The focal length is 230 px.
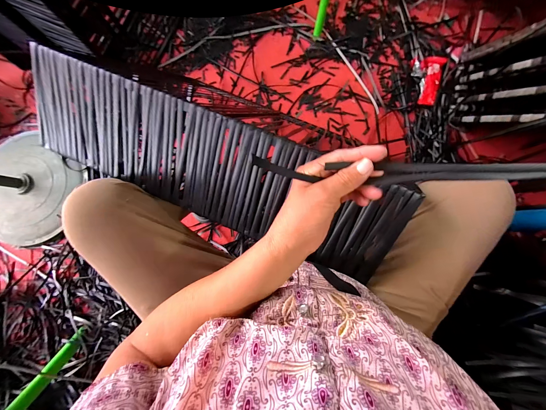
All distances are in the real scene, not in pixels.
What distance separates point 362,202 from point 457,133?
903 millimetres

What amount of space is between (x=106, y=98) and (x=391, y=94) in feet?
3.107

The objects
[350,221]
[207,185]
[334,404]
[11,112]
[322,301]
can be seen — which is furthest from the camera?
[11,112]

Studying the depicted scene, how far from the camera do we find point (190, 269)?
412 millimetres

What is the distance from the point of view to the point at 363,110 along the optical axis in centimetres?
91.6

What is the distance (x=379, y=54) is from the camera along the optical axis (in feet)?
3.092

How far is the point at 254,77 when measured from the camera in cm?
94.6

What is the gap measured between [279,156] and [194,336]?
0.256 metres

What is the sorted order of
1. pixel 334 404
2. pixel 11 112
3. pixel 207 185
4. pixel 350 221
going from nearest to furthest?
pixel 334 404
pixel 350 221
pixel 207 185
pixel 11 112

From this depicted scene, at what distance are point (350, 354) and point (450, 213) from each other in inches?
12.61

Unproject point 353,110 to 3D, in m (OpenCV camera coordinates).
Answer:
(0.315, -0.370, 0.912)

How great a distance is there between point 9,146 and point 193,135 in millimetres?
965

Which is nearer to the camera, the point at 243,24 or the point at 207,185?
the point at 207,185

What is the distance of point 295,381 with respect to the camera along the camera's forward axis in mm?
177

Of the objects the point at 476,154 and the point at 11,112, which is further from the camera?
the point at 11,112

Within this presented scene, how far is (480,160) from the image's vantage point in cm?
85.9

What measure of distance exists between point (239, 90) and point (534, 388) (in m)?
1.102

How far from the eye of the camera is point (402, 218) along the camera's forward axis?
1.131 ft

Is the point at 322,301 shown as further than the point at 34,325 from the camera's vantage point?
No

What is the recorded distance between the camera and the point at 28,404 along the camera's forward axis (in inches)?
26.07

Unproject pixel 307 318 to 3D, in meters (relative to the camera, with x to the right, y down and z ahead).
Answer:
(0.036, 0.120, 0.244)

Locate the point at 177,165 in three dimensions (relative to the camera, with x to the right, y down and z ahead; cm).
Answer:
(-16.9, -7.1, 41.1)

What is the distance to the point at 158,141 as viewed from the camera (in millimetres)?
402
